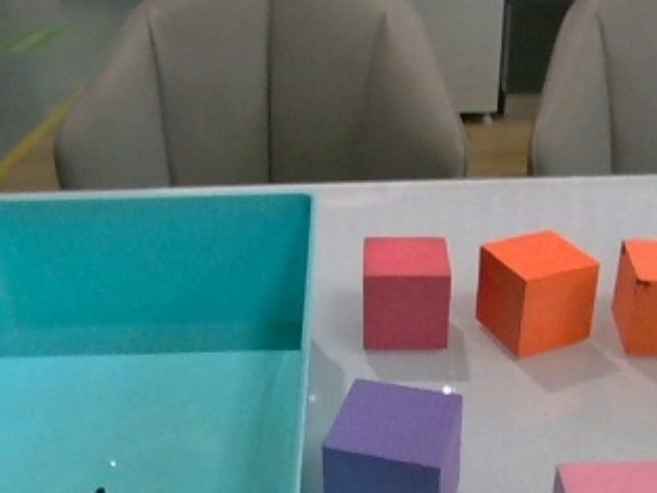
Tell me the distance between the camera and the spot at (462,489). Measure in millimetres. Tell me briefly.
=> Estimated at 462 mm.
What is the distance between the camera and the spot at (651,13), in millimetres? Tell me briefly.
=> About 1066 mm from the camera.
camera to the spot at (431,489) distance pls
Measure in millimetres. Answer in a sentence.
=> That's 390 mm.
